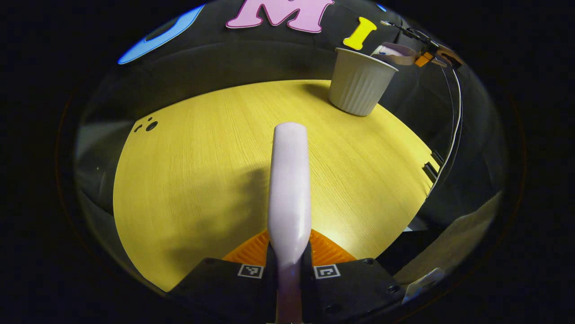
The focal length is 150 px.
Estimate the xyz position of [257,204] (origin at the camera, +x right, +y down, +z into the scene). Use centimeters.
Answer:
(-4.7, 7.0, 21.8)

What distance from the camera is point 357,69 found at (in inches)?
10.84

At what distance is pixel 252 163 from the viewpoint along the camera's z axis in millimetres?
262

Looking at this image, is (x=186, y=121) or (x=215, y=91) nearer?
(x=186, y=121)

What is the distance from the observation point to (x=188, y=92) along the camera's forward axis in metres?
0.363

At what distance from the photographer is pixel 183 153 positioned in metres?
0.255

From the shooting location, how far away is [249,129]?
31.4cm

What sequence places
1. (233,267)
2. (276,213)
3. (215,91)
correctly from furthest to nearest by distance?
(215,91), (276,213), (233,267)

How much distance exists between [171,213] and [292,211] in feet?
0.747

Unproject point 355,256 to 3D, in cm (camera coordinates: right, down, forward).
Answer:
(11.5, 17.2, 17.5)

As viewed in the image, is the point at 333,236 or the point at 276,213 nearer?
the point at 276,213

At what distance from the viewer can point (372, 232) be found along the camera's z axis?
0.659 feet

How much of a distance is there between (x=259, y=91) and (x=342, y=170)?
1.342 feet

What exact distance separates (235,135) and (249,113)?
9.7cm

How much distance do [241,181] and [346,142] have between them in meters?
0.257

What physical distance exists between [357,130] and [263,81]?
0.423 metres

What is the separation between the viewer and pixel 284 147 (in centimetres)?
13.6

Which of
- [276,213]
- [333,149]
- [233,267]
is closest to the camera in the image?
[233,267]

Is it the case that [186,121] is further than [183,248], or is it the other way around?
[186,121]

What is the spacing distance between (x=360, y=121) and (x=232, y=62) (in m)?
0.490

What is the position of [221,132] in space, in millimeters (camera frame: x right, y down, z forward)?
(-152, -88, 302)

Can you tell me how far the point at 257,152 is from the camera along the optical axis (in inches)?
10.96

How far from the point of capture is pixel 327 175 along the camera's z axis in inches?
10.41
